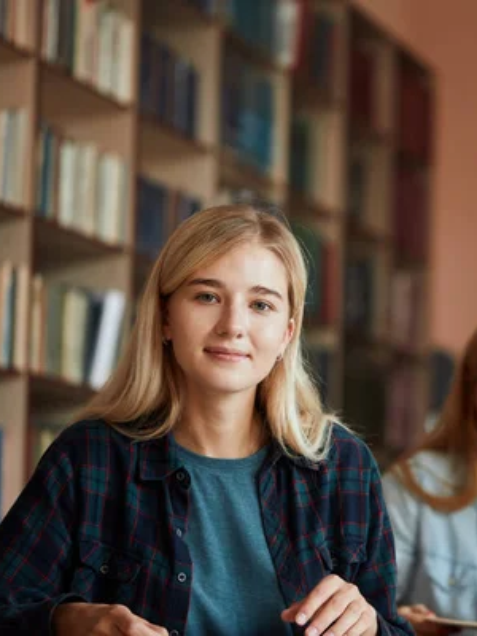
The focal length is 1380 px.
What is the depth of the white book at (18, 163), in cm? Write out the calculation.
Edges: (19, 108), (16, 205)
Actual span ≈ 24.6 cm
Span in the image = √((19 − 16)² + (205 − 108)²) = 97 px
Distance = focal length × actual span ÷ span in the image = 1380 × 24.6 ÷ 97 = 350.0 cm
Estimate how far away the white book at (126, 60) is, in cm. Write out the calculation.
Edges: (126, 18), (124, 101)
Actual span ≈ 24.1 cm
Span in the image = √((126 − 124)² + (101 − 18)²) = 83 px
Distance = focal length × actual span ÷ span in the image = 1380 × 24.1 ÷ 83 = 400.7 cm
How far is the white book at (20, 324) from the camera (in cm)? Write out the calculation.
Edges: (23, 264), (19, 370)
Actual span ≈ 27.0 cm
Span in the image = √((23 − 19)² + (370 − 264)²) = 106 px
Distance = focal length × actual span ÷ span in the image = 1380 × 27.0 ÷ 106 = 351.5 cm
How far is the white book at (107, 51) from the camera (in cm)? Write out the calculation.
Edges: (107, 9), (105, 91)
Actual span ≈ 23.3 cm
Span in the image = √((107 − 105)² + (91 − 9)²) = 82 px
Distance = focal length × actual span ÷ span in the image = 1380 × 23.3 ÷ 82 = 392.1 cm
